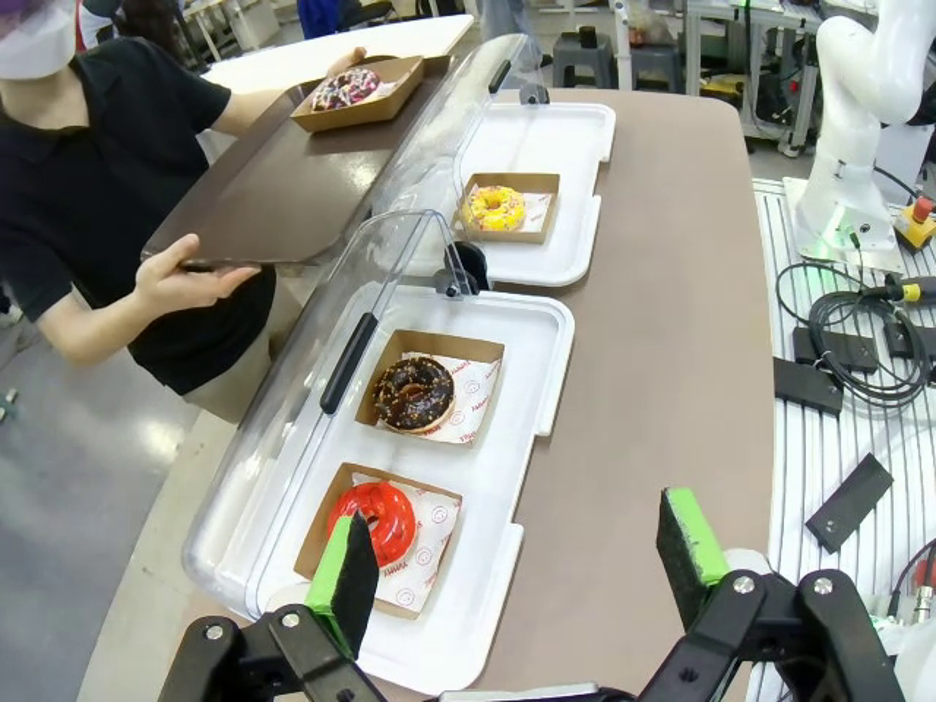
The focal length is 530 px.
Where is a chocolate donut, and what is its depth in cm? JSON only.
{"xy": [414, 394], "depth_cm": 58.6}
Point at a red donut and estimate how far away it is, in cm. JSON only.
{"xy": [382, 503], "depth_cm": 50.8}
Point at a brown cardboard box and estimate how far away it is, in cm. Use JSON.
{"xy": [345, 471], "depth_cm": 54.6}
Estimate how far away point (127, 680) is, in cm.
120.1
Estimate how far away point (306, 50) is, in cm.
155.6
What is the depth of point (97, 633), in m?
1.312
